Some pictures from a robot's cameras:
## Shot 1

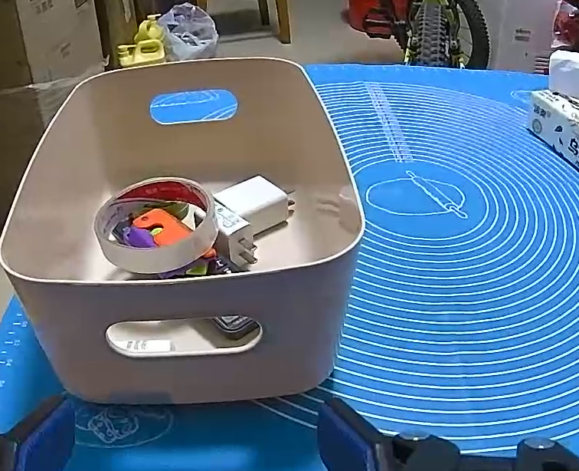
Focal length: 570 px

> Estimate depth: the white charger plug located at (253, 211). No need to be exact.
468 millimetres
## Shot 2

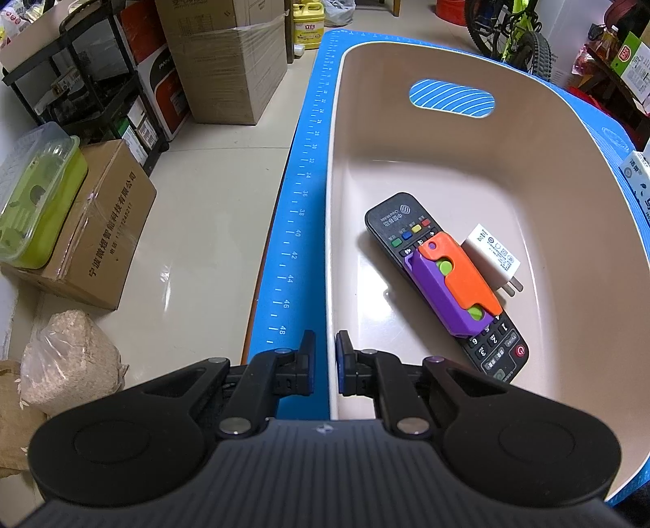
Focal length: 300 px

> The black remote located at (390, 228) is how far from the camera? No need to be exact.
216 millimetres
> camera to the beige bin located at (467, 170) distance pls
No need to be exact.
275 millimetres
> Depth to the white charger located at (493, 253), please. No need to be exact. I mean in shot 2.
200 millimetres
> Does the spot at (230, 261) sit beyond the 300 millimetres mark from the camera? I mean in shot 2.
yep
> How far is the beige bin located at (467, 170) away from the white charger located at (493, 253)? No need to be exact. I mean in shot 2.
117 millimetres
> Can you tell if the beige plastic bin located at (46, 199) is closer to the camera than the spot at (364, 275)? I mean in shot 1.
yep
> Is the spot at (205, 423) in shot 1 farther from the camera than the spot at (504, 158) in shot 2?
yep
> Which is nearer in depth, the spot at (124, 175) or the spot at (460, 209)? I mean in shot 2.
the spot at (460, 209)
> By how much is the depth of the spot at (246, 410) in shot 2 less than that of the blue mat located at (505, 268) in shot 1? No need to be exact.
390 millimetres
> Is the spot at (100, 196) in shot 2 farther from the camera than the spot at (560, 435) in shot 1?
yep
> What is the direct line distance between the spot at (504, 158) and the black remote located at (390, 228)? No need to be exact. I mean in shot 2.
160 millimetres
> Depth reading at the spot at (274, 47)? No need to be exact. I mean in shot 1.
2256 millimetres
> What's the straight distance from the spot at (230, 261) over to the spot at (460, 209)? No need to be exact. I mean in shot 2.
601 millimetres
